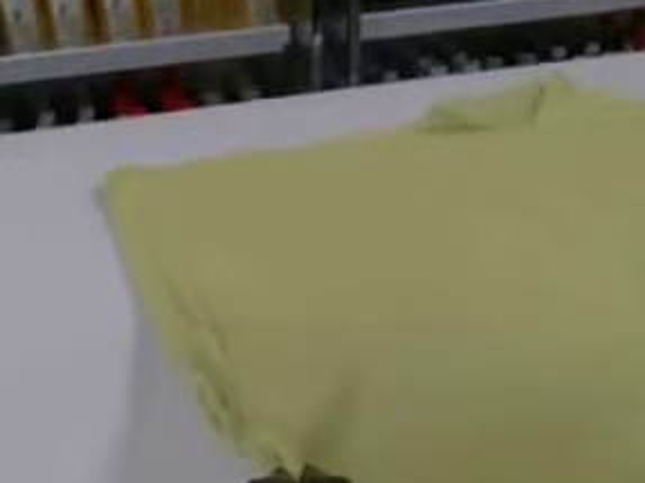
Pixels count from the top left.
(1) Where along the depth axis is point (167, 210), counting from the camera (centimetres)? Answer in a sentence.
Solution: In camera coordinates, point (167, 210) has a depth of 51.0 centimetres.
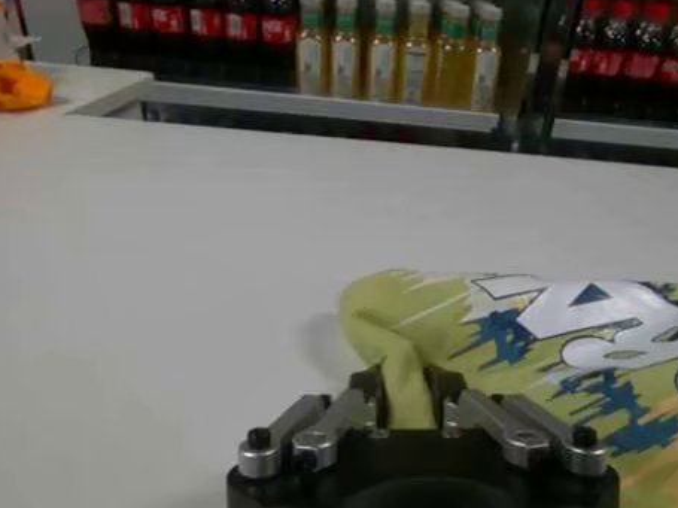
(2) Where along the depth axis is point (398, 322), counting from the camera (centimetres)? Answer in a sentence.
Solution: In camera coordinates, point (398, 322) has a depth of 25.0 centimetres.
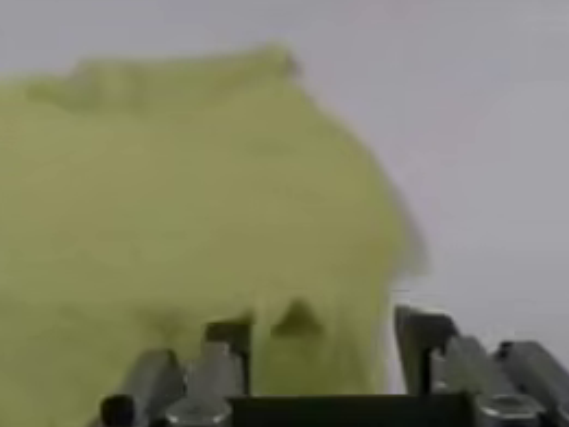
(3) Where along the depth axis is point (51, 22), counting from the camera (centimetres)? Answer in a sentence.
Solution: In camera coordinates, point (51, 22) has a depth of 59.5 centimetres.
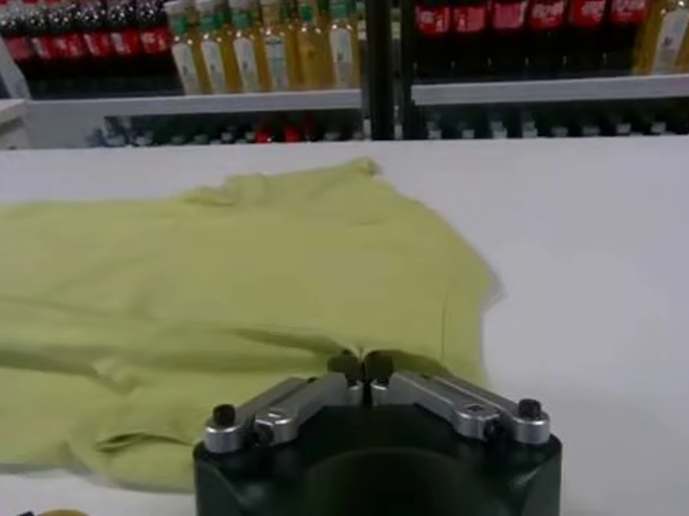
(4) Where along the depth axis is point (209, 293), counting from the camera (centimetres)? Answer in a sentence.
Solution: In camera coordinates, point (209, 293) has a depth of 32.6 centimetres.
